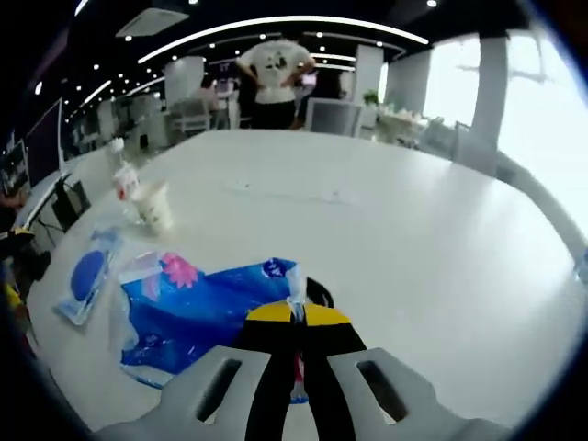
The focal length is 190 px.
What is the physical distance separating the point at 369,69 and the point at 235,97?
140.88 inches

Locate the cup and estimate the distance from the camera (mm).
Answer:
(154, 208), 254 mm

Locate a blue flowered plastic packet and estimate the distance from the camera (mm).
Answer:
(197, 312), 80 mm

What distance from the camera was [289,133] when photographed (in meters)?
0.834

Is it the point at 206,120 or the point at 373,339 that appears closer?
the point at 373,339

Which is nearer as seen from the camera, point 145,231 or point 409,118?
point 145,231

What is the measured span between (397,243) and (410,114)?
3.142 meters

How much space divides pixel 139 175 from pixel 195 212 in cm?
39.4

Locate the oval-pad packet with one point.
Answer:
[84,276]

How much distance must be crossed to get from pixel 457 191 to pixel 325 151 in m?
0.483

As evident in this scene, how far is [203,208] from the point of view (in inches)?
13.78

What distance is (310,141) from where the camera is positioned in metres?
0.729

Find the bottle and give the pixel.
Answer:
(122,180)

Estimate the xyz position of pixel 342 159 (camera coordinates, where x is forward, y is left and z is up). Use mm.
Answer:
(583, -140, 181)

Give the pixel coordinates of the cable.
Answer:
(319, 292)

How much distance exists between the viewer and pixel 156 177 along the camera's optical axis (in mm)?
463

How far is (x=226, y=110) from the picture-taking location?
2857mm

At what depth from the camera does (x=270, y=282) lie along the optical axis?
114 millimetres

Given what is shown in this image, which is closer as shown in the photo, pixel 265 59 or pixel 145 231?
pixel 145 231

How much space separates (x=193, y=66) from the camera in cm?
336.7

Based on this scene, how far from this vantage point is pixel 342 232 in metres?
0.312

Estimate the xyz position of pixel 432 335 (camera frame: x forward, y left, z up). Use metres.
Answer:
(0.163, -0.165, -0.146)
